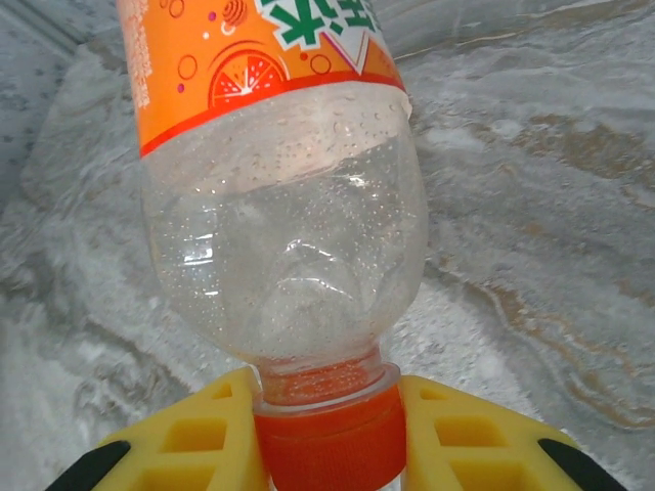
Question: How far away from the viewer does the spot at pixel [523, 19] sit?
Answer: 25.1 cm.

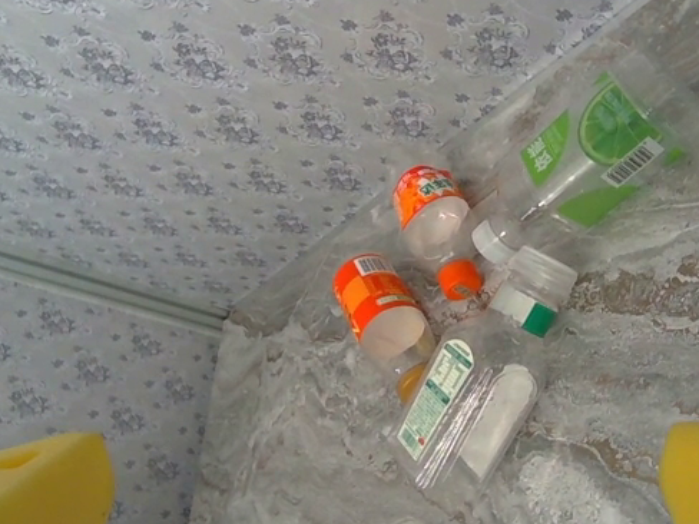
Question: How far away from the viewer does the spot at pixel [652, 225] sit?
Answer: 32.6 cm.

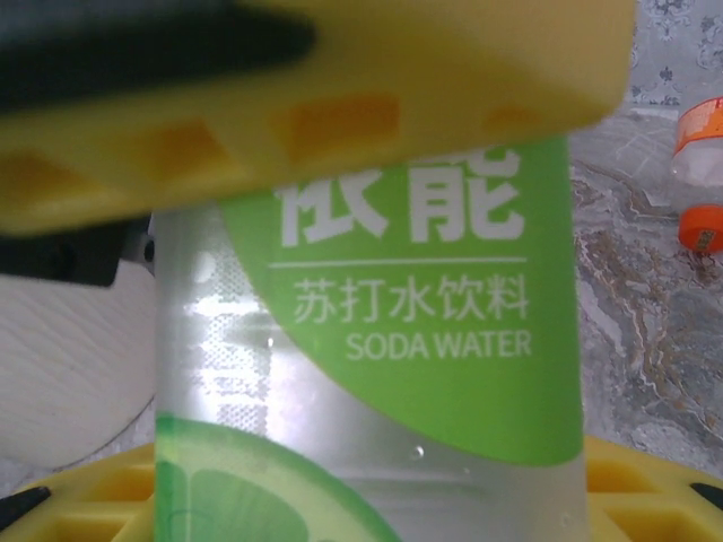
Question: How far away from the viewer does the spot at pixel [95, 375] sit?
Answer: 39.6 cm.

